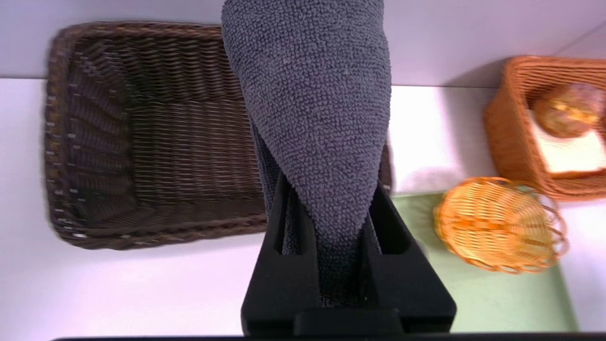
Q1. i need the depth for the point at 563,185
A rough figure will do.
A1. around 38 cm

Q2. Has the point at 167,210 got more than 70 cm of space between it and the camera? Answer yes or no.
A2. no

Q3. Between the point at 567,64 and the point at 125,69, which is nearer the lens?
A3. the point at 125,69

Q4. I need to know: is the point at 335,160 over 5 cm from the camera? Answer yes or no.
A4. yes

